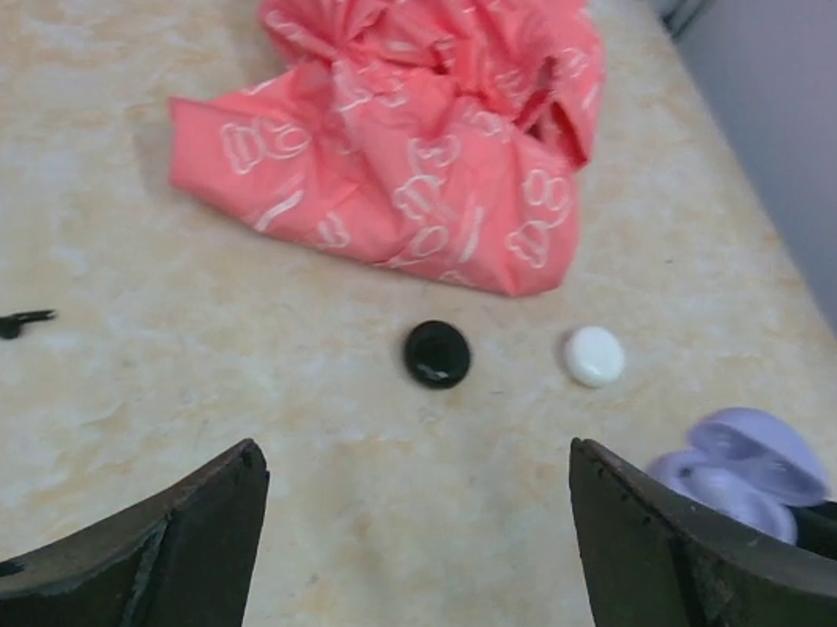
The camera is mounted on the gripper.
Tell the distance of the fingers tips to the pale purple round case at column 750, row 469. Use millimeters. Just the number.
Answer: 114
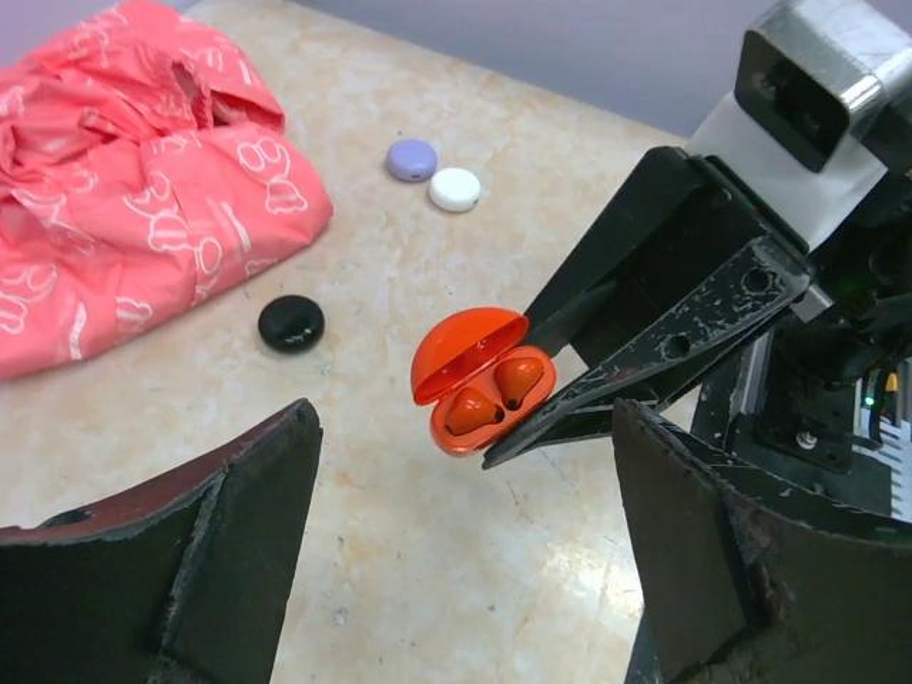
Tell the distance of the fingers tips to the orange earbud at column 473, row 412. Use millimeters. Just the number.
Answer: 32
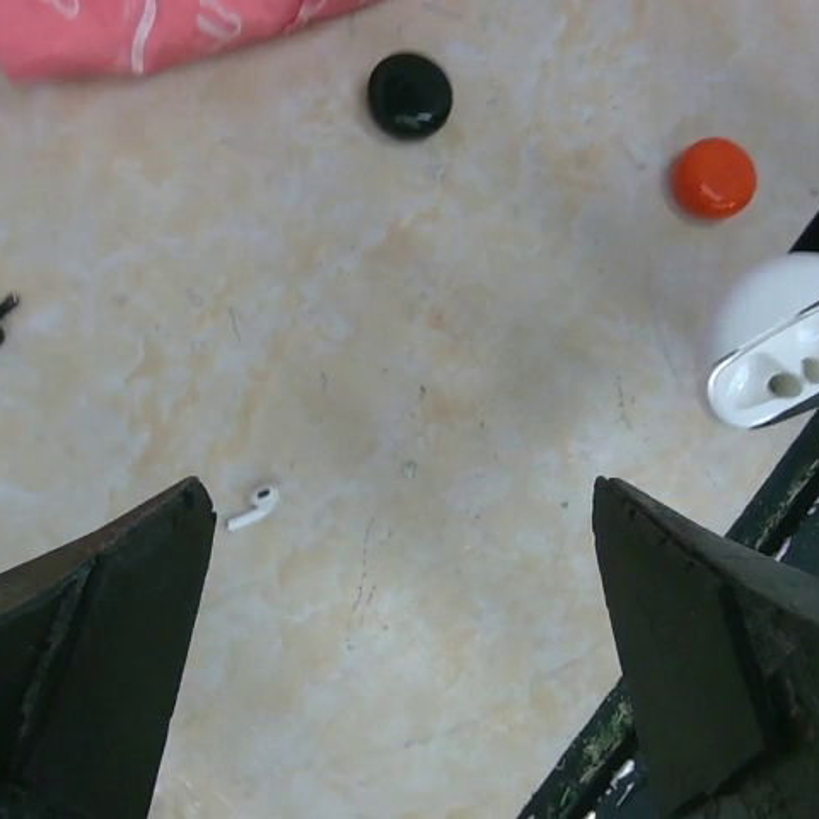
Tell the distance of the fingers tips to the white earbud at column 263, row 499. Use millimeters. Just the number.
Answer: 209
